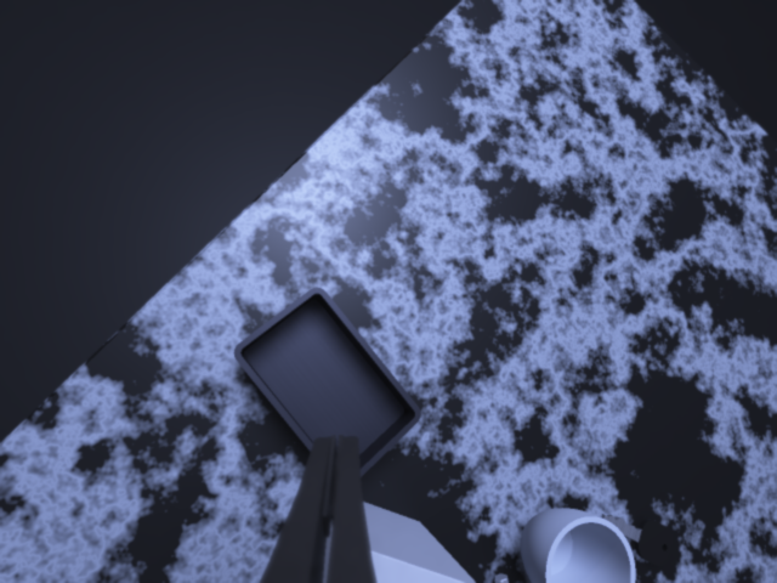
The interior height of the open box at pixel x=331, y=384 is 2 cm.
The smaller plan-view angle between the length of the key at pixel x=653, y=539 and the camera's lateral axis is 26 deg.
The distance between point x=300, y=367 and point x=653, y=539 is 26 cm.
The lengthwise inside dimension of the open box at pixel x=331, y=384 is 9 cm.
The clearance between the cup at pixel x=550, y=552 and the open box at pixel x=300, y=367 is 9 cm.
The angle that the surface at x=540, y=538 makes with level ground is 85 deg.
